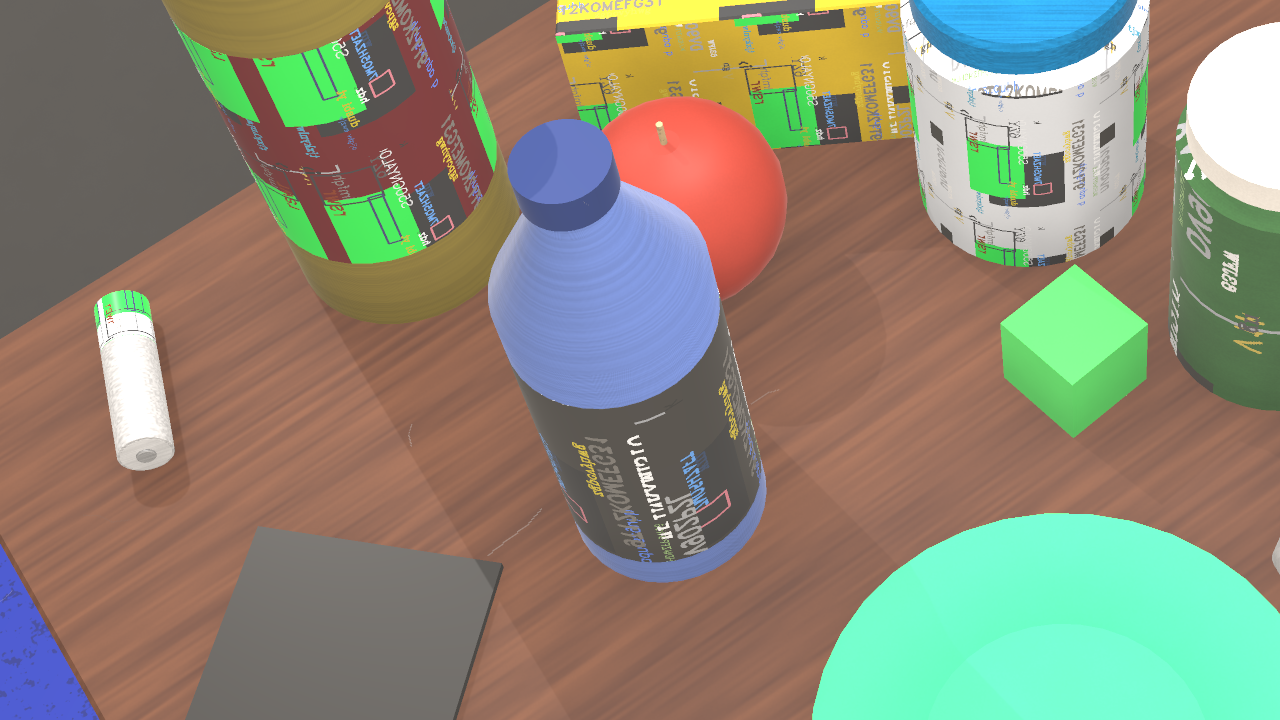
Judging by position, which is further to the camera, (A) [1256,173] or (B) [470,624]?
(B) [470,624]

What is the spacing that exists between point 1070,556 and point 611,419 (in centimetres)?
16.6

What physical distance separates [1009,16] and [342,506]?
29.2 centimetres

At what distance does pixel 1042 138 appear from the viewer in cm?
74.1

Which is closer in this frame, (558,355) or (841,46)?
(558,355)

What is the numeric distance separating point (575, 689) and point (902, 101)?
0.253 m

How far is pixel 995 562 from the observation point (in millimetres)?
735

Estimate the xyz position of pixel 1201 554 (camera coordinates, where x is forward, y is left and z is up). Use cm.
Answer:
(72.1, -18.1, -6.3)

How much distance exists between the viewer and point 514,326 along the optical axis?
0.661 metres

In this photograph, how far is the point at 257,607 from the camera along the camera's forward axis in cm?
78.5

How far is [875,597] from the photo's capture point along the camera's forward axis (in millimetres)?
732

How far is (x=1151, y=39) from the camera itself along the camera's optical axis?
857 millimetres

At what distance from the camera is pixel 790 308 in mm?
818

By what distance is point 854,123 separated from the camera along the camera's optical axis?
84.4cm

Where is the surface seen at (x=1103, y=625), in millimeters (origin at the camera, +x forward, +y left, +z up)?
(725, -150, -86)

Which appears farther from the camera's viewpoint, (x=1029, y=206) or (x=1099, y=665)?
(x=1029, y=206)

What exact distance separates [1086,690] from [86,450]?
37.8cm
